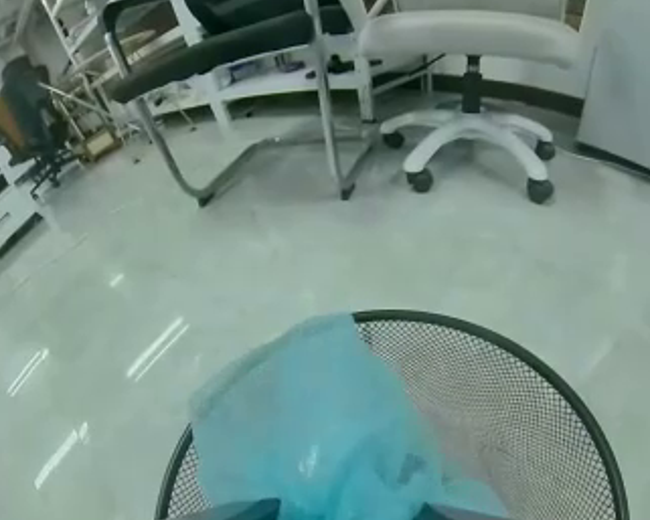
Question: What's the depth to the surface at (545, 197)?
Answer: The camera is 665 millimetres from the surface at (545, 197).

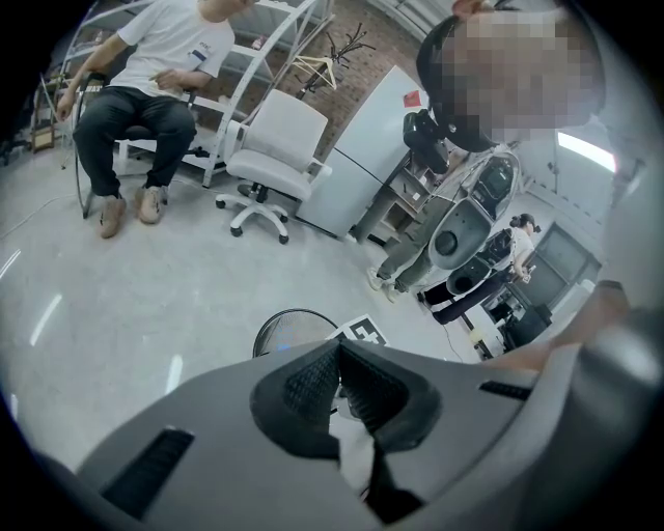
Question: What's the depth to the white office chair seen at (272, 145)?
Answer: The camera is 850 millimetres from the white office chair seen at (272, 145).

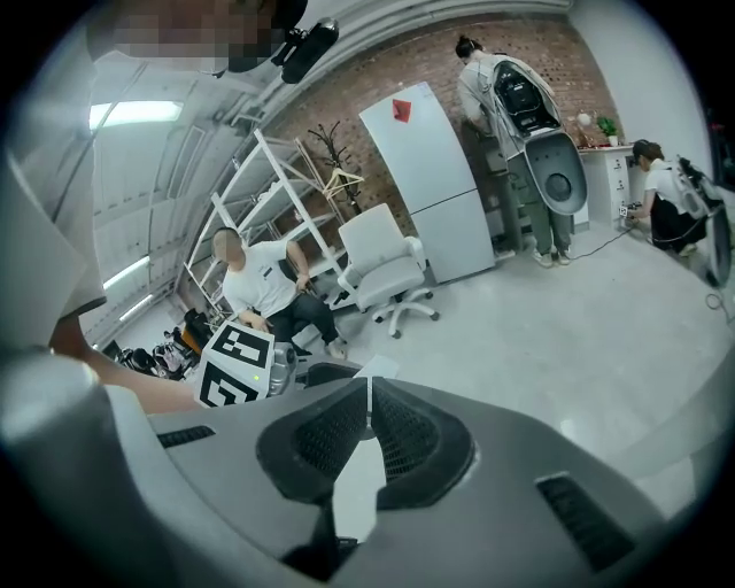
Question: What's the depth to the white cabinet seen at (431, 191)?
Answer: The camera is 1068 millimetres from the white cabinet seen at (431, 191).

